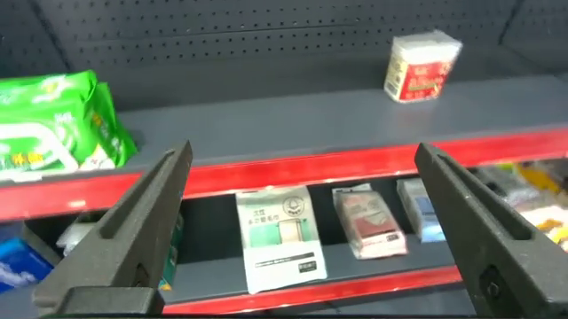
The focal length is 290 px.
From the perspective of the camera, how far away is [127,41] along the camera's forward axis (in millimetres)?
534

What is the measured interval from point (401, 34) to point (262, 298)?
640mm

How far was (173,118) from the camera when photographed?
17.14 inches

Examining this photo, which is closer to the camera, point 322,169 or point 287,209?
point 322,169

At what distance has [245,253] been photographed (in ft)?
2.120

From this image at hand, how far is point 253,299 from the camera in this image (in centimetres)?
66.0

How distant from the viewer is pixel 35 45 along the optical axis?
0.518 meters

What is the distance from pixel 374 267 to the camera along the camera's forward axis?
68.5cm

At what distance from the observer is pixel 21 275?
2.120 feet

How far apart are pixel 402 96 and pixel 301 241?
1.252 feet

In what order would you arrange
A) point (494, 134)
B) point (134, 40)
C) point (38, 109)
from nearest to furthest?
point (38, 109)
point (494, 134)
point (134, 40)

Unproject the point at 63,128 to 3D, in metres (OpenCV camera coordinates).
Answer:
(-0.227, -0.037, 0.301)

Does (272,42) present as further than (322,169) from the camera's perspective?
Yes

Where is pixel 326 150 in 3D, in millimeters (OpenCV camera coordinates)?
(55, -19, 371)

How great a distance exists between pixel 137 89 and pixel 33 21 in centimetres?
20.6

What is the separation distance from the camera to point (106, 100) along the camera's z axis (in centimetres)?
31.7

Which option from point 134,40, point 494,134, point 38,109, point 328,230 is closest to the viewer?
point 38,109

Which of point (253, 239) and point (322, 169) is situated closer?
point (322, 169)

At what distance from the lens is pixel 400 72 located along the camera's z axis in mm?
421

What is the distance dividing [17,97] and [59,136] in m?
0.051

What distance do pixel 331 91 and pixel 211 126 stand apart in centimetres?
20.1

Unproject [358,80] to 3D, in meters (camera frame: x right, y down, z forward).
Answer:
(0.130, -0.147, 0.506)

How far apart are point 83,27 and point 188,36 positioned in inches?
6.98
